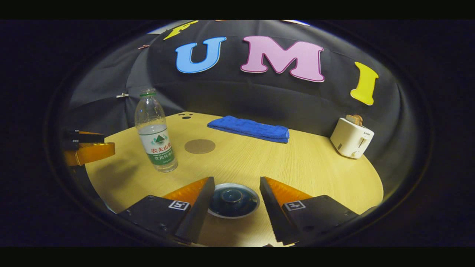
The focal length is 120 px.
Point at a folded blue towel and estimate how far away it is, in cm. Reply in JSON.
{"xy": [249, 128], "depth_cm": 52.0}
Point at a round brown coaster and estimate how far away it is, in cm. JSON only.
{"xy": [199, 146], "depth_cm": 38.0}
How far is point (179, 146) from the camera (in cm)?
36.4
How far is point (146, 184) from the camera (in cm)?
19.5
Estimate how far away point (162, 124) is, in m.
0.190
